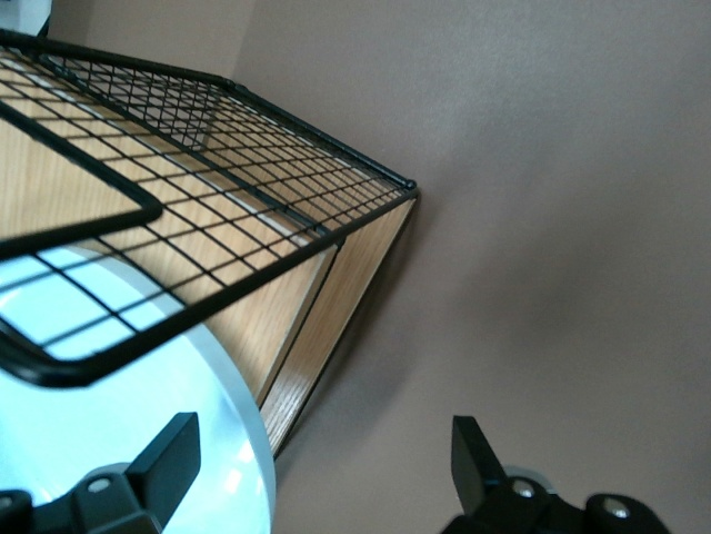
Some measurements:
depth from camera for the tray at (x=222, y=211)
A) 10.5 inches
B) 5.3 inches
B)
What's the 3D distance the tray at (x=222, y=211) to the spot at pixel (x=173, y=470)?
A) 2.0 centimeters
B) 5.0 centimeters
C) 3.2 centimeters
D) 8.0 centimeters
D)
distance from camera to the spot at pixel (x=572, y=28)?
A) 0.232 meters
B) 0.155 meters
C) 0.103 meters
A)
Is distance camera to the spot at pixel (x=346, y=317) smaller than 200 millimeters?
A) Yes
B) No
B)
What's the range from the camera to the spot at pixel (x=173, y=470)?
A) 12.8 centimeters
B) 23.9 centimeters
A)
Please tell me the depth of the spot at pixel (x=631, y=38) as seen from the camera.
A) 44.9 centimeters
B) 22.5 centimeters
B)
